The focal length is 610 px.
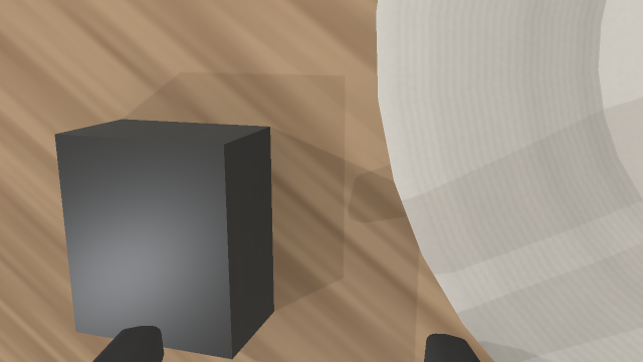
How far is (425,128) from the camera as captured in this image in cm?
9.8

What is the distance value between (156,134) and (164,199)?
0.013 metres

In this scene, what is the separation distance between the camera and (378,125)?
0.118 metres

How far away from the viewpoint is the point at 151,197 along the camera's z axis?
0.113 m

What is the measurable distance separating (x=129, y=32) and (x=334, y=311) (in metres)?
0.074

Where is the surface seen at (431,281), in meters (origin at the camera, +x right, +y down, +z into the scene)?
(0.022, 0.020, 0.122)

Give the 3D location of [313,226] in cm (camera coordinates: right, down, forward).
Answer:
(-0.2, 1.0, 12.7)

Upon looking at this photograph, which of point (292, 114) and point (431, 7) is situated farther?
point (292, 114)

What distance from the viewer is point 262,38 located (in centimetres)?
12.1

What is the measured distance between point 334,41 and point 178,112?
38 millimetres

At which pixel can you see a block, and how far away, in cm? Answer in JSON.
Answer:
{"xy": [170, 230], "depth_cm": 11.3}

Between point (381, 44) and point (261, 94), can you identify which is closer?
point (381, 44)

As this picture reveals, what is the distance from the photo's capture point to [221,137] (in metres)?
0.113

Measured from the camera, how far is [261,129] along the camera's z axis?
12.2cm

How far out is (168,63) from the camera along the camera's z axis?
0.129 m

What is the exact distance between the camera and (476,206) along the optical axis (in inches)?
3.96

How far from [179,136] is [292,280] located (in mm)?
40

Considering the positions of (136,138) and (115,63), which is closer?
(136,138)
